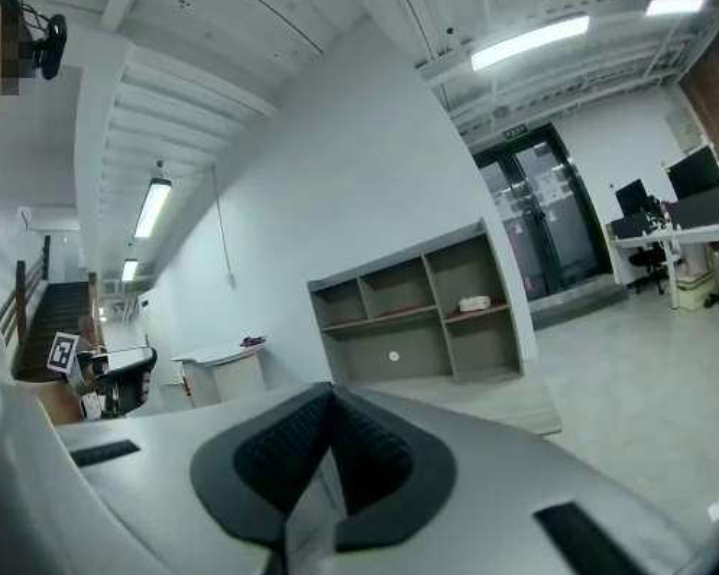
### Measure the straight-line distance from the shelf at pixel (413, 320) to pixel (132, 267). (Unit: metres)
As the crow flies, the shelf at pixel (413, 320) to pixel (132, 267) is 3.92m.

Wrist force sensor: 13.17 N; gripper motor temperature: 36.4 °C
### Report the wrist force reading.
13.17 N

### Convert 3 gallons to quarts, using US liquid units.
Three US gallons equal 12 quarts.

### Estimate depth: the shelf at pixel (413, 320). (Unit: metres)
From where the picture was taken, the shelf at pixel (413, 320) is about 1.01m away.

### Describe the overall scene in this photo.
This is an indoor office or workshop space with white walls, a pale floor and bright strip lights on the ceiling. A grey unit with open compartments stands against the wall, with a staircase to the left and desks with monitors to the right. Dark gripper jaws are visible in the foreground.

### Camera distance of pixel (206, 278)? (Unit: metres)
The depth of pixel (206, 278) is 1.90m.

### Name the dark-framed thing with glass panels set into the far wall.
It is a set of double glass doors.

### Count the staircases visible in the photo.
There is one staircase visible.

